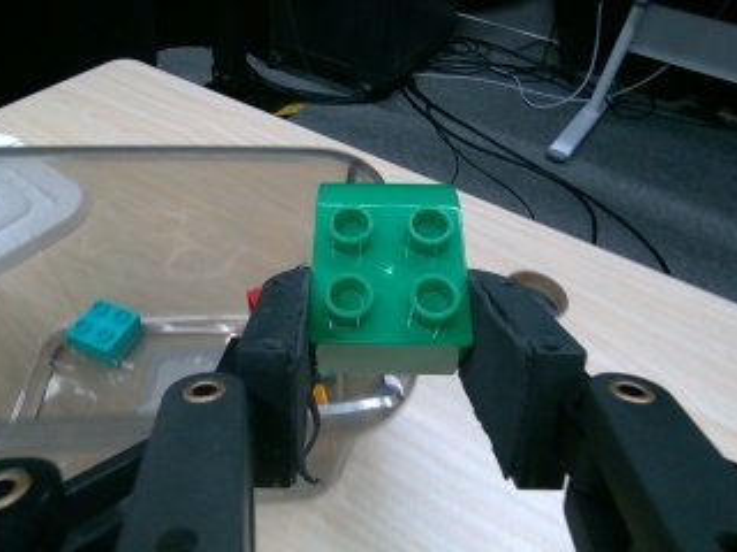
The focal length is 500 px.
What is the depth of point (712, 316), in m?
0.39
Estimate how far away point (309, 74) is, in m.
1.86
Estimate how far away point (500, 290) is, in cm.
9.3
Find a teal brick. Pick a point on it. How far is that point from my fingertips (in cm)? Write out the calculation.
Where the fingertips would meet: at (384, 304), depth ≈ 11.2 cm
Teal brick: at (104, 332), depth ≈ 31.1 cm
Ahead = object depth - fingertip depth = 31.1 - 11.2 = 19.9 cm
Right of the fingertips ≈ -15.8 cm
Down from the fingertips ≈ 2.9 cm
Straight-line distance = √(ahead² + right² + down²) = √(19.9² + (-15.8)² + 2.9²) = 25.6 cm
